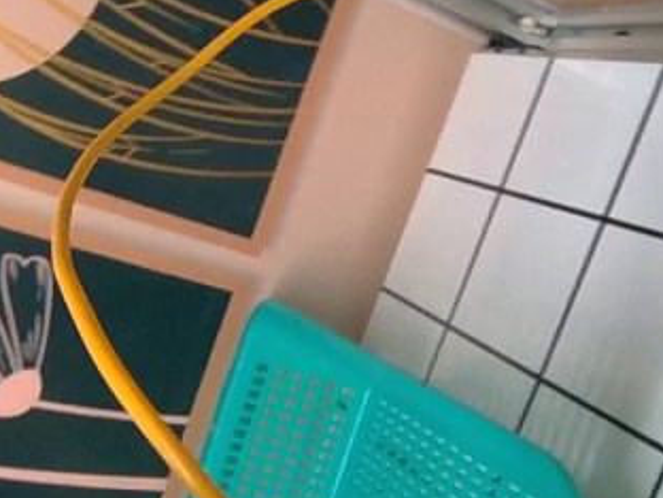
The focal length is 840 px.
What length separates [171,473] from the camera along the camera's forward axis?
0.655 metres

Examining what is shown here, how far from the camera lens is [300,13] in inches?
24.50

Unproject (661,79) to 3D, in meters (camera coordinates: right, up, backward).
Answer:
(0.186, 0.096, -0.491)

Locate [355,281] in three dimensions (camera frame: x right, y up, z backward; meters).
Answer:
(0.019, -0.027, -0.689)

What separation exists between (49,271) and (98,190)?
67 millimetres

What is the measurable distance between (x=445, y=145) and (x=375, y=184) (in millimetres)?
63

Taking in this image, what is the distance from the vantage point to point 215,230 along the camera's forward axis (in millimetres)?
630

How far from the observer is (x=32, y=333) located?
58.6 cm

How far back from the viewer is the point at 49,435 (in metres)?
0.607

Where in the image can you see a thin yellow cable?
[90, 316]

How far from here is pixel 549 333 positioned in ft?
1.668

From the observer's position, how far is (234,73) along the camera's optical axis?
61.0 centimetres

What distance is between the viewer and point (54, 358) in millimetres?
597

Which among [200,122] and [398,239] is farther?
[398,239]

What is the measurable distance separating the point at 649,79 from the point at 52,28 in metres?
0.376

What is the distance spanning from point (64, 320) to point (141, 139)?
0.142m

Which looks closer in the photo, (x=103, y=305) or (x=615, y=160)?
(x=615, y=160)

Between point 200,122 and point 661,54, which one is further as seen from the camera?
point 200,122
